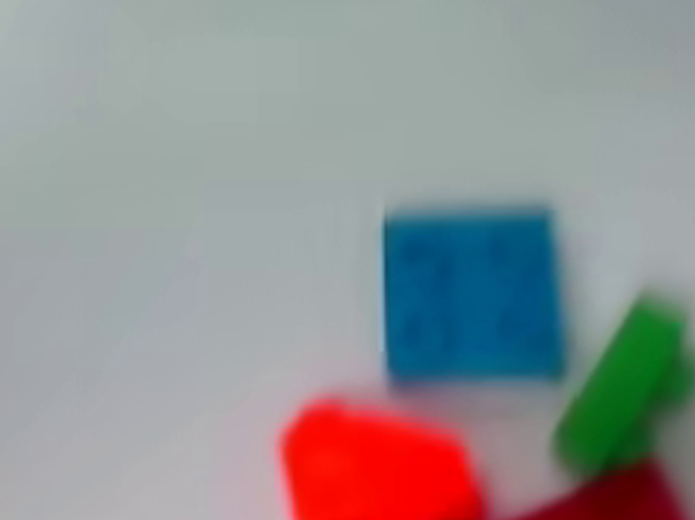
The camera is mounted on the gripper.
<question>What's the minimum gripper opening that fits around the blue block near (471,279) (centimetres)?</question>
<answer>3.1</answer>
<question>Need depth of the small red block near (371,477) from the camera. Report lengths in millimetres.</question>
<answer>307</answer>
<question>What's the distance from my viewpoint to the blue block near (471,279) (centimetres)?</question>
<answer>32.4</answer>
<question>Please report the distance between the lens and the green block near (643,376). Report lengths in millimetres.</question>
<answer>306</answer>
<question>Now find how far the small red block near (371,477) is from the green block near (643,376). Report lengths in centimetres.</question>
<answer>4.9</answer>
